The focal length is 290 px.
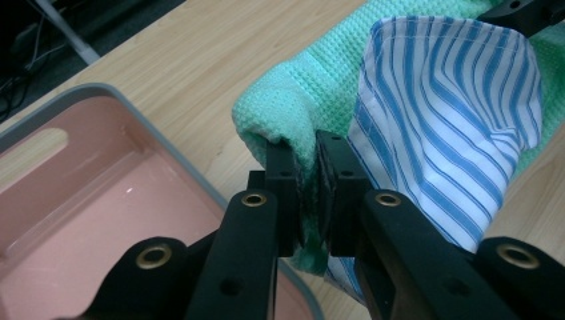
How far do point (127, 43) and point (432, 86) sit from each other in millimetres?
409

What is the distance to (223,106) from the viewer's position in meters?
0.319

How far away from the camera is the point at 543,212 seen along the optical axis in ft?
0.740

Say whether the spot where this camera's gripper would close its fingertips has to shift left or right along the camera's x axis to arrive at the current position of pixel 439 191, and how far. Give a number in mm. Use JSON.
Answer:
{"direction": "right", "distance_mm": 46}

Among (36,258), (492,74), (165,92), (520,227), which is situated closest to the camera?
(492,74)

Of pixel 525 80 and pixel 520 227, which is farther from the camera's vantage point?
pixel 520 227

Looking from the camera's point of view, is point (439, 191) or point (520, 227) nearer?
point (439, 191)

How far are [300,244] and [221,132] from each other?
0.230 meters

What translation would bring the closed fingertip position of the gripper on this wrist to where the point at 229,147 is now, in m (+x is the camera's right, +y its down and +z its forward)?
(-0.062, -0.019, 0.179)

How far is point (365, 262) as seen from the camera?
7.5cm

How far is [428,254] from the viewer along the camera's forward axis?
0.053 meters

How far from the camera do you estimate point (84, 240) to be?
25.6 cm

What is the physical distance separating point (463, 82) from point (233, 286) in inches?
5.00

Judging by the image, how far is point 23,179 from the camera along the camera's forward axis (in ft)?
0.783

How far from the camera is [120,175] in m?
0.285

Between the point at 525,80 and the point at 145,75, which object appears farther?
the point at 145,75

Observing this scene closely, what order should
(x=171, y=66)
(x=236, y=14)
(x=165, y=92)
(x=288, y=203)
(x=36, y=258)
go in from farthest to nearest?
(x=236, y=14) → (x=171, y=66) → (x=165, y=92) → (x=36, y=258) → (x=288, y=203)

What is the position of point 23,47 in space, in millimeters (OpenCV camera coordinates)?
(-1384, -602, 1538)

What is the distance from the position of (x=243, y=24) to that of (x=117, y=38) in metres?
1.444

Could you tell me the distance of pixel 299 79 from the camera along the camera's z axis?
10.9 cm

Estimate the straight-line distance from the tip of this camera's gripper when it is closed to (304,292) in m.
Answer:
0.065

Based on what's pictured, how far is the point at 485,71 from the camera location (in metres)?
0.123

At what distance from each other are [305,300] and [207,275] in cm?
10.5

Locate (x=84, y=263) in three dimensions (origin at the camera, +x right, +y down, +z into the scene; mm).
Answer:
(-169, 89, 246)

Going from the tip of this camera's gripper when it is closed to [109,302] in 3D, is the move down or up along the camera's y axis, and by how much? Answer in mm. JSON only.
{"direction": "down", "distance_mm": 17}

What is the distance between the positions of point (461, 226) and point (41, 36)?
208.3 centimetres

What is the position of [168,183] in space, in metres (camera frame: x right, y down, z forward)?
(-0.107, 0.023, 0.274)
